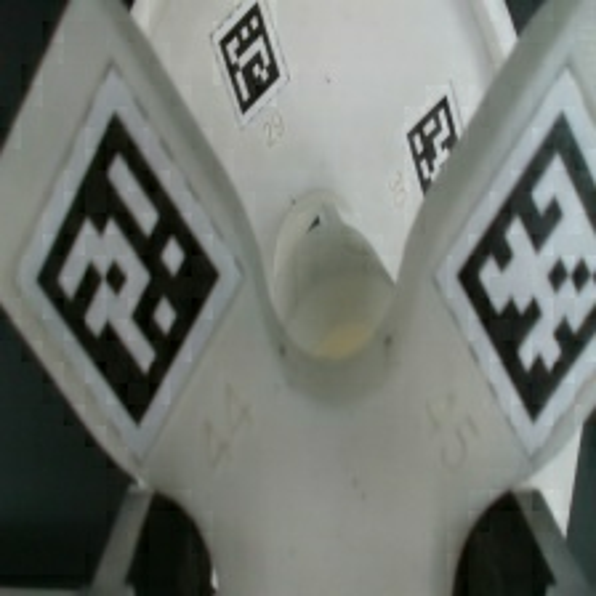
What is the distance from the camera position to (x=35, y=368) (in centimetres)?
20.5

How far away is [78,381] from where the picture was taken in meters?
0.07

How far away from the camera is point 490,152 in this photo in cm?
6.1

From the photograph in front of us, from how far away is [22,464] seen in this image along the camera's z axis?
0.21 m

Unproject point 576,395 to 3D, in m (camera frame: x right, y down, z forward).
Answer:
(0.044, 0.009, 0.067)

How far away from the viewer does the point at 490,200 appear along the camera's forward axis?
0.202ft

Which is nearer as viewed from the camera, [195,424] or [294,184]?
[195,424]

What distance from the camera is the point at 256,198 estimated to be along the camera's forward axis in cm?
19.4

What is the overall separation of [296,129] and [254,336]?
133mm

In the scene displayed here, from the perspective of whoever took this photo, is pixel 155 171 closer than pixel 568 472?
Yes

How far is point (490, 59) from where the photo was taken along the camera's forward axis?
0.611 feet

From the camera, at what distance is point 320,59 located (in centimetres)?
18.6

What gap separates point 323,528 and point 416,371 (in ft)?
0.07

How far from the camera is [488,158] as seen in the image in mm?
61

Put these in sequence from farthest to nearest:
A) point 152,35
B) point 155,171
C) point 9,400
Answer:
point 9,400
point 152,35
point 155,171

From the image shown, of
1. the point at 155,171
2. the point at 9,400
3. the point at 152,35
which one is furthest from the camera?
the point at 9,400

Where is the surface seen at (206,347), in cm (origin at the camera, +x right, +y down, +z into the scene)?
(-1.5, 0.5, 6.6)

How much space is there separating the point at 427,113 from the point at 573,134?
0.447 ft

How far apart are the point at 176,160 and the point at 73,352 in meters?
0.02

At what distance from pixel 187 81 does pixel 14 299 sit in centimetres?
13.2

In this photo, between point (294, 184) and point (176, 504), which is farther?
point (294, 184)

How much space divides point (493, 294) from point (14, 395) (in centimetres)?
22.1

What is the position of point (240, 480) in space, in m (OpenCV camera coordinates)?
(-0.010, 0.018, 0.070)
